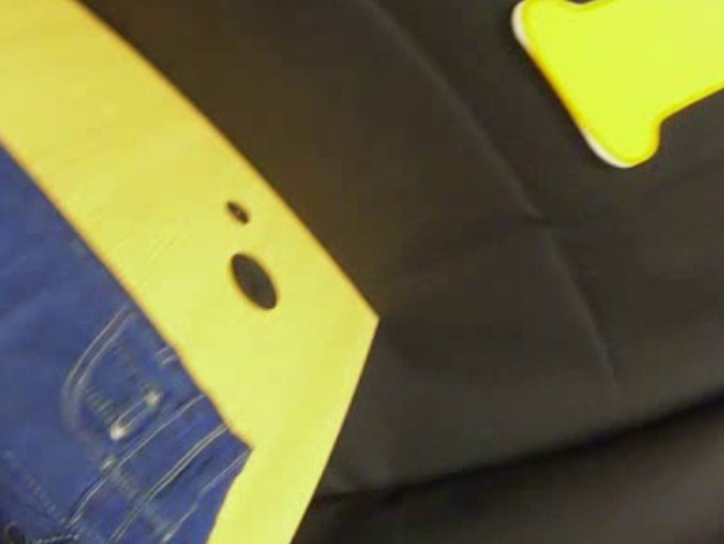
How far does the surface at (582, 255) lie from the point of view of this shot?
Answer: The surface at (582, 255) appears at a camera distance of 55 cm.
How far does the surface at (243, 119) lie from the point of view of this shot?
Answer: The surface at (243, 119) appears at a camera distance of 56 cm.
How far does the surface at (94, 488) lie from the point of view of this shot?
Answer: The surface at (94, 488) appears at a camera distance of 25 cm.
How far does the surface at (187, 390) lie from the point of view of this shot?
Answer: The surface at (187, 390) appears at a camera distance of 35 cm.
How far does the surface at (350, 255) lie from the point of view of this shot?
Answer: The surface at (350, 255) appears at a camera distance of 62 cm.
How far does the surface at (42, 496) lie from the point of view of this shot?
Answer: The surface at (42, 496) appears at a camera distance of 23 cm.
